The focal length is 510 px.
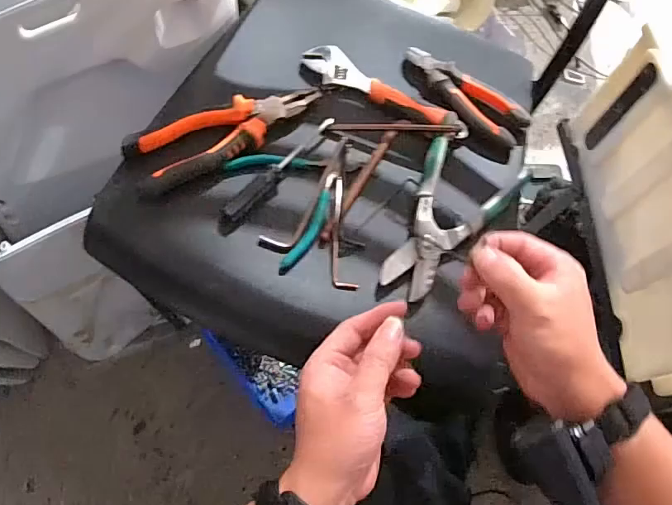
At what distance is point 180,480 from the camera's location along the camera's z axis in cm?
79.0

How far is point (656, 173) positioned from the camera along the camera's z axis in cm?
42.8

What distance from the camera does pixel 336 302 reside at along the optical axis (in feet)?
1.426

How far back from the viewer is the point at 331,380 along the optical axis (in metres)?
0.309

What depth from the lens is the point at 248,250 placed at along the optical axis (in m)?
0.444

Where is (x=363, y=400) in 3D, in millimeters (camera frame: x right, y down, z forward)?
(14, 86, 289)

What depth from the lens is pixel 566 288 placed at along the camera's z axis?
29.1cm

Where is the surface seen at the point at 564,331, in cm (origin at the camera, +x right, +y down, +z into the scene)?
(13.3, 4.9, 27.8)

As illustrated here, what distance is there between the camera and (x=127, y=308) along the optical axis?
0.761m

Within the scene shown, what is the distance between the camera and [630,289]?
47.8 centimetres

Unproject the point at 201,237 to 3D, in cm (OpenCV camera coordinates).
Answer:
(-11.9, -1.1, 44.3)

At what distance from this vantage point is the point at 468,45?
21.46 inches
